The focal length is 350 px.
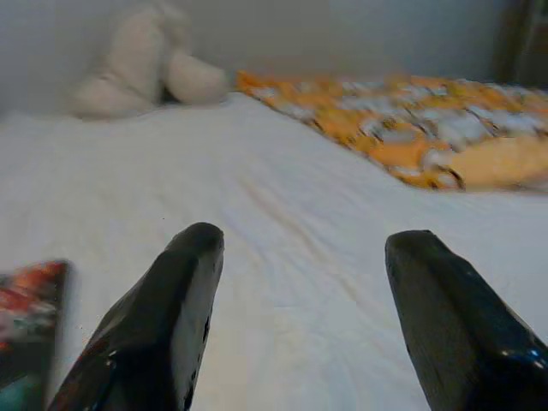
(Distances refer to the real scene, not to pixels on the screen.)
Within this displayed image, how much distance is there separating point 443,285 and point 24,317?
1.338ft

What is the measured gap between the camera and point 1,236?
50.9 cm

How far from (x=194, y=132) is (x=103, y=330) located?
921mm

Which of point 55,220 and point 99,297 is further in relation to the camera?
point 55,220

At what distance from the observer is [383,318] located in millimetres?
347

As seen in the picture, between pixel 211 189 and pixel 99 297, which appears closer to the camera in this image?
pixel 99 297

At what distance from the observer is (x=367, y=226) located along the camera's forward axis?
1.624 ft

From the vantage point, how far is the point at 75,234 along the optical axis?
506 millimetres

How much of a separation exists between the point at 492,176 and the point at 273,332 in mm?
443

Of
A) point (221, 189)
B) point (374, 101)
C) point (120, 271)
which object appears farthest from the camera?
point (374, 101)

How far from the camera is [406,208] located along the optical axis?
0.533 m

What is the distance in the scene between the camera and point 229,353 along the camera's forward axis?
12.35 inches

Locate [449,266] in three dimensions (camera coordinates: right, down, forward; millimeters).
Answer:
(37, 14, 77)

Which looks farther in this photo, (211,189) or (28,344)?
(211,189)

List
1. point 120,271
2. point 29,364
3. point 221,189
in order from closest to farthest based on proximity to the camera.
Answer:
point 29,364, point 120,271, point 221,189

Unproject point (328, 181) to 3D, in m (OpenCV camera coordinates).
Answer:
(0.088, -0.042, 0.632)

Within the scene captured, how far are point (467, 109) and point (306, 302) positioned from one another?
88.8cm

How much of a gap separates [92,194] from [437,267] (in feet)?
2.159

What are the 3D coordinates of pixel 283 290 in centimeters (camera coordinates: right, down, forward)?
(0.5, 9.4, 38.5)

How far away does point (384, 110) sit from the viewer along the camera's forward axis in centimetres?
101.7

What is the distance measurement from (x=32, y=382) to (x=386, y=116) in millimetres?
915

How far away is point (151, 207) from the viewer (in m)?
0.569

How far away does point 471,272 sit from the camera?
0.242 ft
